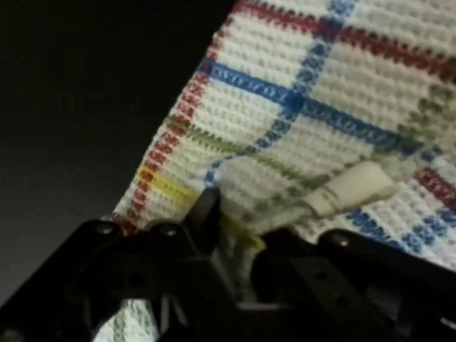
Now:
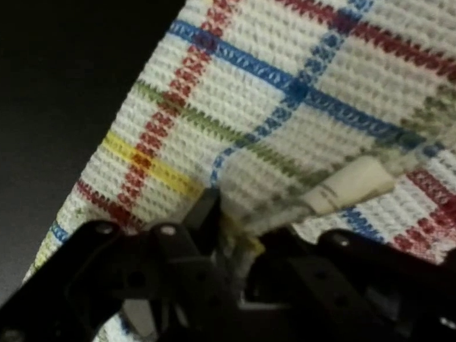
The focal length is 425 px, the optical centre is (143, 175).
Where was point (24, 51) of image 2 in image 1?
[74, 107]
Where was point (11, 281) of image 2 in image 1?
hidden
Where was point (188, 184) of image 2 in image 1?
moved
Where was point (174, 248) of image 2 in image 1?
on the gripper
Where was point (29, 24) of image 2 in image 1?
[79, 81]
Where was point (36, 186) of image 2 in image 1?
hidden
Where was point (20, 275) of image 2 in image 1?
hidden
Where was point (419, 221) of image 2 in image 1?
moved
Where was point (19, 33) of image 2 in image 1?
[69, 90]
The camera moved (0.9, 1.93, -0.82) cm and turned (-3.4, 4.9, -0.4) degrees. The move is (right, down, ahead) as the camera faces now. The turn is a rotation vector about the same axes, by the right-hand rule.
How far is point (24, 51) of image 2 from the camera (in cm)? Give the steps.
Same point in image 1: (74, 107)
Lens distortion: small
Without the rotation = (74, 107) rotated by (3.4, -4.9, 0.4) degrees = (36, 79)
Shift in y = 79 − 51 = 28 px
Pixels from centre = 79 − 175 = -96 px
Depth = (focal length × move down − pixels from centre × move ahead) ÷ shift = (425 × 1.93 − (-96) × (-0.82)) ÷ 28 = (820.25 − 78.72) ÷ 28 = 741.53 ÷ 28 = 26.5 cm
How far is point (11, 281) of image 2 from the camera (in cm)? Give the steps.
Same point in image 1: hidden, so can't triangulate
Estimated depth ≈ 27.9 cm
